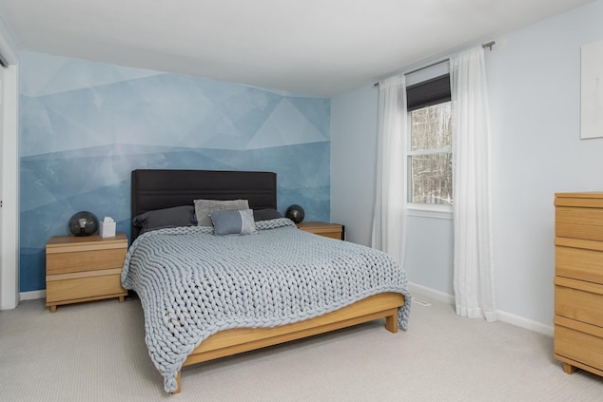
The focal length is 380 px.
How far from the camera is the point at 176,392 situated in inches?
82.8

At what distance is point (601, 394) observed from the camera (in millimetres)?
2090

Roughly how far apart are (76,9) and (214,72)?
1.66 metres

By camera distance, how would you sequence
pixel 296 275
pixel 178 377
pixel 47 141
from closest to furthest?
pixel 178 377
pixel 296 275
pixel 47 141

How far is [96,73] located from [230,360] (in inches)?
131

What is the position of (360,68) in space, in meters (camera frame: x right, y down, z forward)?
(0.65, -1.45, 4.17)

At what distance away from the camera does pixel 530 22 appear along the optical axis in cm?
299

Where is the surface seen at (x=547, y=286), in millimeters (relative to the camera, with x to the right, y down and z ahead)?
(1892, 659, 2935)

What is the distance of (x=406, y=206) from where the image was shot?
423 cm

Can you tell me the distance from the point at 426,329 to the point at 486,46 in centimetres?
247

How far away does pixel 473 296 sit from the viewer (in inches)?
132

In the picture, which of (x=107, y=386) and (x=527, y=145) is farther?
(x=527, y=145)

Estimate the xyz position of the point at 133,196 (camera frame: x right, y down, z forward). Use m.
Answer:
(-1.84, -0.05, 4.18)

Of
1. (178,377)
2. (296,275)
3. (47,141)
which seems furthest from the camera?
(47,141)

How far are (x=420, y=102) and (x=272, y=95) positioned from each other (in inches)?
78.2

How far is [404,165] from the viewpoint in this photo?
418 cm

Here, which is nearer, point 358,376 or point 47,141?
point 358,376

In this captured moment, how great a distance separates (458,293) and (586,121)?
5.53ft

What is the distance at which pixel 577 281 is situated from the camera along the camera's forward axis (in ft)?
7.42

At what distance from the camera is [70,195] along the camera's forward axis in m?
3.97

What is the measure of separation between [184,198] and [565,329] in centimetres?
369

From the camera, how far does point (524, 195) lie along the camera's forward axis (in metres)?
3.09
